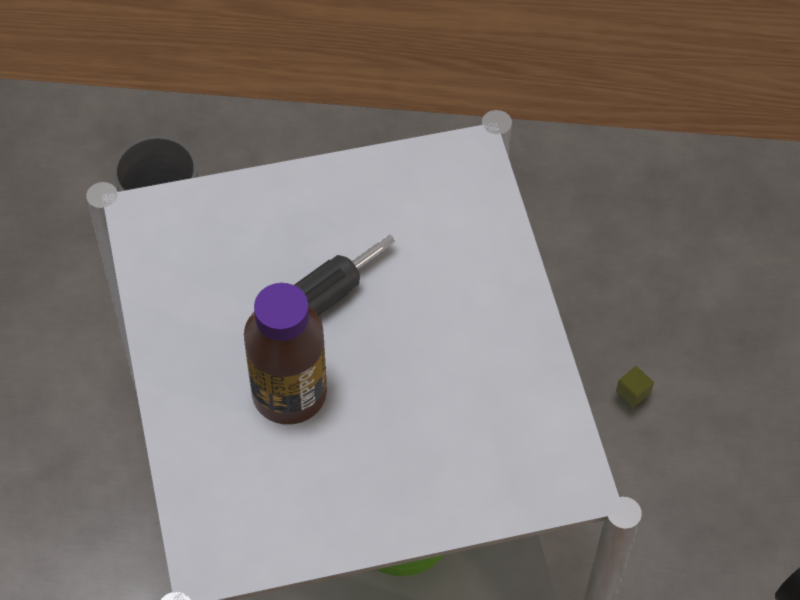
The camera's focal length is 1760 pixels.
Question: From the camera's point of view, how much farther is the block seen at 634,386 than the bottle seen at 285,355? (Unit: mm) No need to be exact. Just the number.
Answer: 376

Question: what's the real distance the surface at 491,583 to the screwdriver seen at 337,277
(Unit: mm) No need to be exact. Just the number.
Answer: 327

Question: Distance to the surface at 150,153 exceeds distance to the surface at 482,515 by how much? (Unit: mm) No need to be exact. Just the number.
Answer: 366

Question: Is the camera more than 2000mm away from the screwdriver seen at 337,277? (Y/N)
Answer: N.

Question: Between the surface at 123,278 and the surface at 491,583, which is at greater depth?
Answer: surface at 491,583

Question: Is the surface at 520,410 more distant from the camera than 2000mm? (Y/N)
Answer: N.

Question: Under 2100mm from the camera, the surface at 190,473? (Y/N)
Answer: Y.

